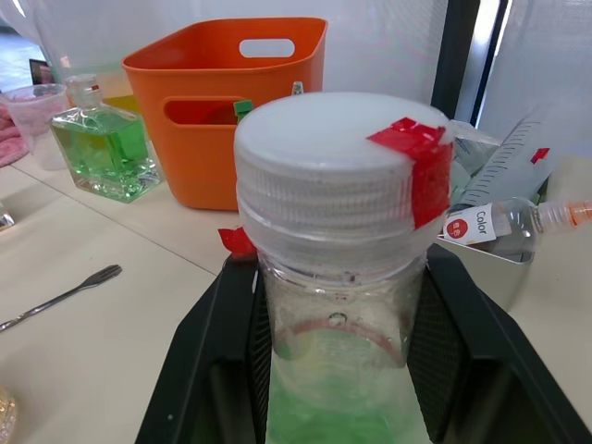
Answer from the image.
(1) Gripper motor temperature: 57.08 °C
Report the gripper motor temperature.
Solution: 57.08 °C
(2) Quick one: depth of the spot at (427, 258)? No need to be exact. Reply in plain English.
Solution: Its depth is about 7 centimetres.
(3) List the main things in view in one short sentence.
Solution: A lidded clear jar, an orange basket, a glass bottle of green liquid, a small metal utensil, a pink cloth and a small labelled bottle are in view.
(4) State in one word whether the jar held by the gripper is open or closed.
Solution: Closed
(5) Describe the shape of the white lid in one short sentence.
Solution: The lid is round, like a short cylinder with ridged sides.
